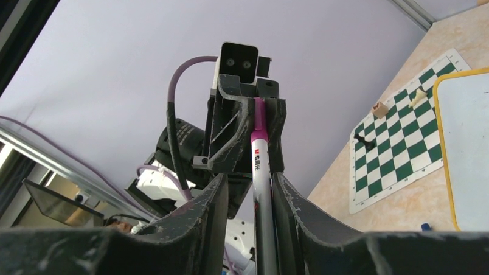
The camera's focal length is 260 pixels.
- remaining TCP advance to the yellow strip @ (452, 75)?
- It's 0.16 m.
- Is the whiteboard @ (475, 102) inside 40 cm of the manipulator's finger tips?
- Yes
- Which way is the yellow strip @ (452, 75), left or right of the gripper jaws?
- Right!
